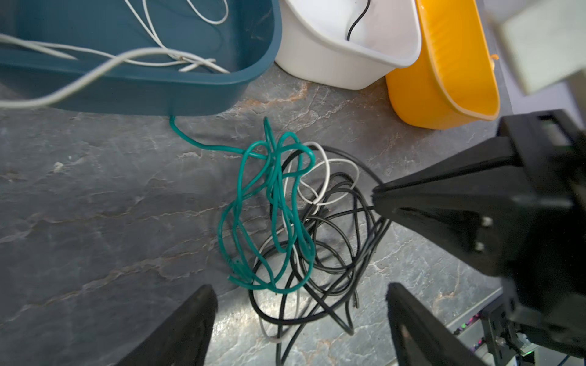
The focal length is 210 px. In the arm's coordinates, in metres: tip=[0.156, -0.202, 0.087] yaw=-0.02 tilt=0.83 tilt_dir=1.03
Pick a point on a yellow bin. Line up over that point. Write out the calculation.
Yellow bin: at (444, 92)
Going straight down, the gripper lands at: (248, 272)
Gap right in the image ≈ 0.178 m
Gap up in the image ≈ 0.160 m
Image right, in the arm's axes = (cos(yaw), sin(yaw)) = (cos(-0.02), sin(-0.02)) = (1.000, -0.020)
Image up, in the arm's axes = (-sin(yaw), cos(yaw)) = (0.020, 1.000)
Move = gap right · image right + gap up · image up = 0.178 · (1.000, -0.020) + 0.160 · (0.020, 1.000) = (0.181, 0.156) m
Target = tip + move = (0.156, -0.202) + (0.181, 0.156) = (0.337, -0.046) m
Distance to move = √(0.181² + 0.156²) = 0.239 m
Lined up before moving (within 0.02 m)? 0.239 ≥ 0.02, so no
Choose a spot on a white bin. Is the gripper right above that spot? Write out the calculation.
White bin: at (316, 55)
Going straight down, the gripper lands at: (248, 272)
Gap right in the image ≈ 0.036 m
Gap up in the image ≈ 0.161 m
Image right, in the arm's axes = (cos(yaw), sin(yaw)) = (cos(-0.02), sin(-0.02)) = (1.000, -0.020)
Image up, in the arm's axes = (-sin(yaw), cos(yaw)) = (0.020, 1.000)
Move = gap right · image right + gap up · image up = 0.036 · (1.000, -0.020) + 0.161 · (0.020, 1.000) = (0.039, 0.160) m
Target = tip + move = (0.156, -0.202) + (0.039, 0.160) = (0.195, -0.042) m
Distance to move = √(0.039² + 0.160²) = 0.165 m
Lined up (within 0.02 m)? 0.165 ≥ 0.02, so no
